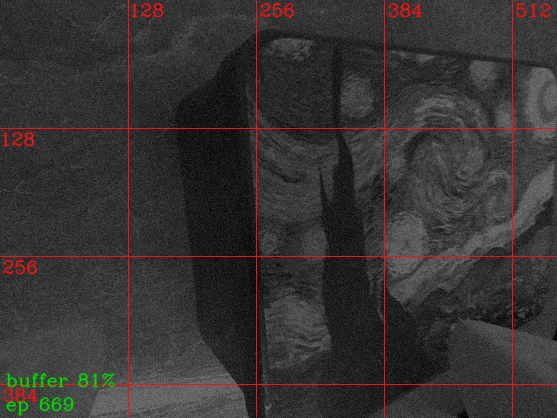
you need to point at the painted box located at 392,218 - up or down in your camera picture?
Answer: Camera frame says up.
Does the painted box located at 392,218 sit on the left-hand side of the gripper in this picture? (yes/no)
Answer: No.
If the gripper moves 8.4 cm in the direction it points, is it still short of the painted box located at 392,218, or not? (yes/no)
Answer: No.
